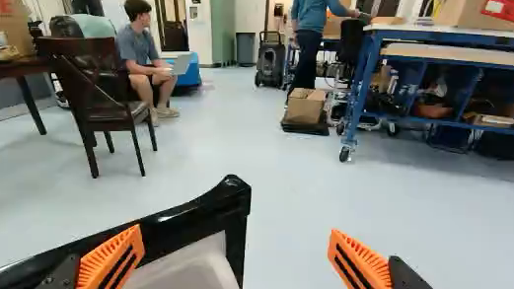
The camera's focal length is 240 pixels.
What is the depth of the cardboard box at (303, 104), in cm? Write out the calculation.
Real size: about 38.3 cm
Opposite edges: (288, 102), (322, 108)
Size in the image = sqrt((322 - 288)^2 + (108 - 102)^2) = 35 px
Distance = focal length * real size / size in the image = 240 * 38.3 / 35 = 262.6 cm
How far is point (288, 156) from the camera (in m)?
2.089
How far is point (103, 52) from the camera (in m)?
1.319
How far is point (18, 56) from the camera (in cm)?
161.9
